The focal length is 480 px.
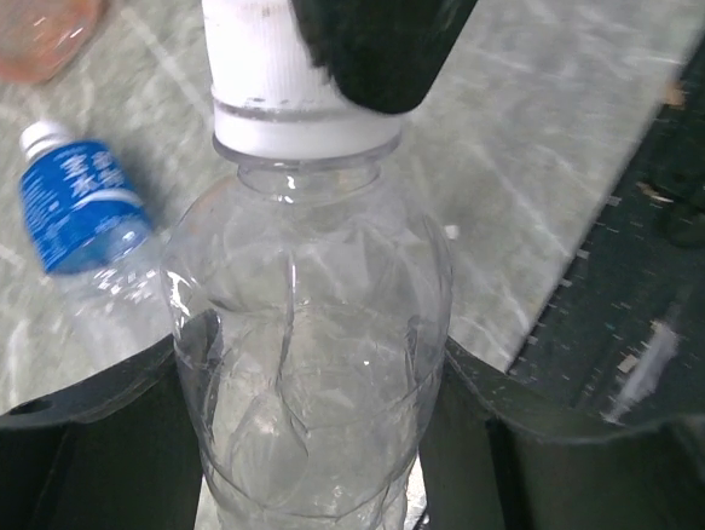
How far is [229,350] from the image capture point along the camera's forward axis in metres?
0.086

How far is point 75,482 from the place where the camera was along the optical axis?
0.194 ft

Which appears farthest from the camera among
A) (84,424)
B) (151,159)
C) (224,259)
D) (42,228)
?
(151,159)

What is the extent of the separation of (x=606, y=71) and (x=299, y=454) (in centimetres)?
32.0

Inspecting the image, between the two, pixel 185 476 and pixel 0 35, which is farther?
pixel 0 35

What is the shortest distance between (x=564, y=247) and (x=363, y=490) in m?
0.252

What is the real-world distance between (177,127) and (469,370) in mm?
305

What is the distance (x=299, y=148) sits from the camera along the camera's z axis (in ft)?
0.231

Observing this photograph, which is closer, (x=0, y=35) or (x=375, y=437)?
(x=375, y=437)

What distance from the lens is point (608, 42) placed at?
0.305 meters

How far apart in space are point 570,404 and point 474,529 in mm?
248

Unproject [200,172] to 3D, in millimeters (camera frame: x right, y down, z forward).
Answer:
(-107, -65, 330)

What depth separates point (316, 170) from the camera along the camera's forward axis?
76mm

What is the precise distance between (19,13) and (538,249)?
14.41 inches

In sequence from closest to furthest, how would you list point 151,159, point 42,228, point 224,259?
point 224,259
point 42,228
point 151,159

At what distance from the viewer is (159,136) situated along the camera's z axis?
335 mm

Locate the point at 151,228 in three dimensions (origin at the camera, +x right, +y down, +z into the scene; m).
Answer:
(-0.139, -0.025, 0.322)

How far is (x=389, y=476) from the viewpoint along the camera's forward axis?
9.4cm

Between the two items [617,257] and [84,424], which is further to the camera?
[617,257]

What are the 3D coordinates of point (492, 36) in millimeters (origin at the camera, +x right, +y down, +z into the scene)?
(92, -151, 314)

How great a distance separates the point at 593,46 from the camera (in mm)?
306

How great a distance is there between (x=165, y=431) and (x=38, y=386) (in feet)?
1.035

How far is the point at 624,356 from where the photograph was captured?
0.948ft
